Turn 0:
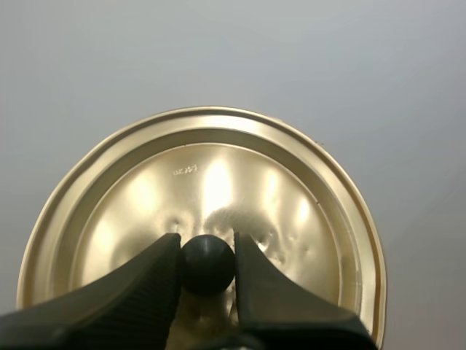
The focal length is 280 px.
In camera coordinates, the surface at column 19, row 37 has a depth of 12.5 inches.
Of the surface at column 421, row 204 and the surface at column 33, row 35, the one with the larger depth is the surface at column 421, row 204.
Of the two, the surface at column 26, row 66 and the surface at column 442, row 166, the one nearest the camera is the surface at column 26, row 66.
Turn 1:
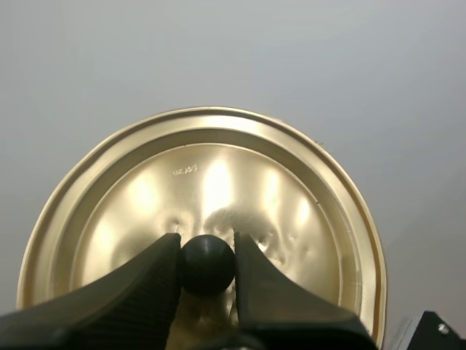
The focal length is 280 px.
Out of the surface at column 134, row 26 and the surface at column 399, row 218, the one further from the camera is the surface at column 399, row 218.
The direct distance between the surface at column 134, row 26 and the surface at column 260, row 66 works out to 6.3 inches.
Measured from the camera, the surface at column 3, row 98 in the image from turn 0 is 12.7 inches away.
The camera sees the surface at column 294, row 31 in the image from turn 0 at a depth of 13.9 inches.
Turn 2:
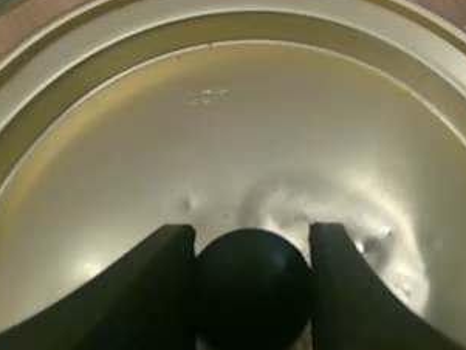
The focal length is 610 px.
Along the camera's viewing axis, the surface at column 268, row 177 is 6.1 inches out.
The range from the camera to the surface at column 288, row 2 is 6.3 inches.
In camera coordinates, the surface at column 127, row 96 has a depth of 6.4 inches.
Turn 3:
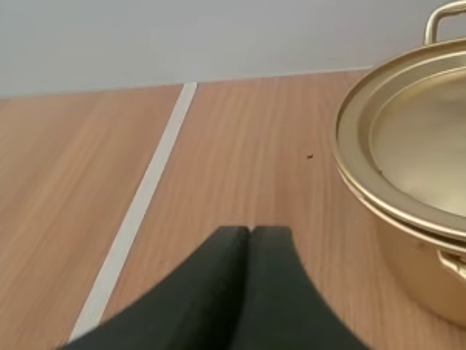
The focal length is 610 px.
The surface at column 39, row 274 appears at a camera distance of 14.0 inches.
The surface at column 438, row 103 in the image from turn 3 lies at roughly 11.1 inches from the camera.
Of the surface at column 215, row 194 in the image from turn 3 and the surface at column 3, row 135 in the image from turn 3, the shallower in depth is the surface at column 215, row 194 in the image from turn 3.
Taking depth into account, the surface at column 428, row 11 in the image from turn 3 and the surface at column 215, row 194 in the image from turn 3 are 8.5 inches apart.
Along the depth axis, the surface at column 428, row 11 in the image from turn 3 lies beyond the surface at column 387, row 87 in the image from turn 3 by 5.0 inches.
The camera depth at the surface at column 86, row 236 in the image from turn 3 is 14.8 inches.
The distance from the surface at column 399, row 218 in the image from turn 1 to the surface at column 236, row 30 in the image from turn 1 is 14.0 inches.
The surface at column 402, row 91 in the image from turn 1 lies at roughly 15.1 inches from the camera.
